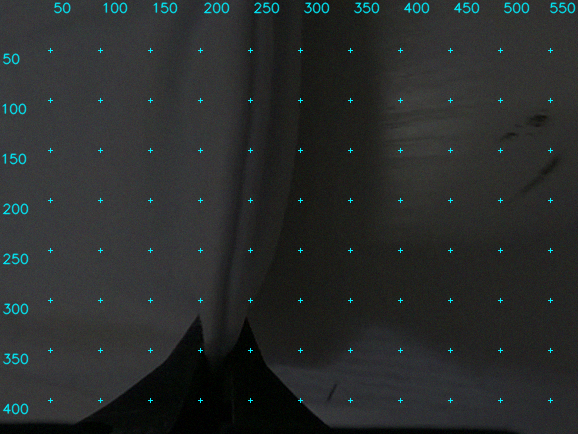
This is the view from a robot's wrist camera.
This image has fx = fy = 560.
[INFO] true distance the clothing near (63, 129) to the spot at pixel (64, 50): 1.0 inches.
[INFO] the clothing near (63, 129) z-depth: 7.0 inches.
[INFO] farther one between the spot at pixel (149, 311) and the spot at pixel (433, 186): The spot at pixel (149, 311).
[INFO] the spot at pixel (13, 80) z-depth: 7.1 inches.
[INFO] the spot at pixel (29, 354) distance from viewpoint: 8.3 inches.
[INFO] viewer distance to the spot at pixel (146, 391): 3.5 inches.
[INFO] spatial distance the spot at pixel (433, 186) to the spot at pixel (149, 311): 3.9 inches.
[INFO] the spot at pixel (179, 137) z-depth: 6.2 inches.
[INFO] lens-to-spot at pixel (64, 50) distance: 6.7 inches.
